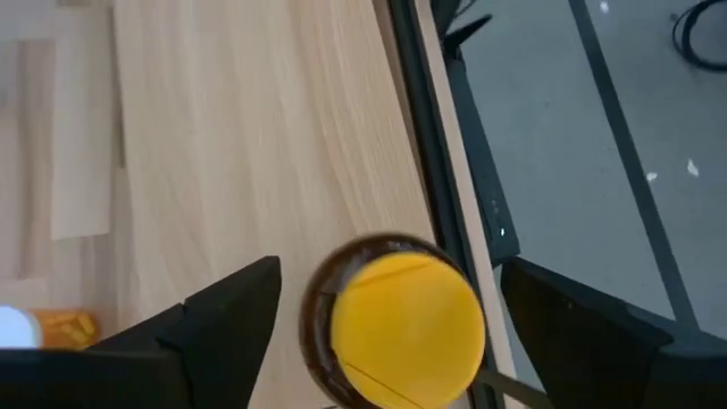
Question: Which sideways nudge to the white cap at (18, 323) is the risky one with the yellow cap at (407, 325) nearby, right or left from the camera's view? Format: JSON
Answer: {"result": "right"}

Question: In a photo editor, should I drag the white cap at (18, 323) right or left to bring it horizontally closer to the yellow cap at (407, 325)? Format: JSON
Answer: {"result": "right"}

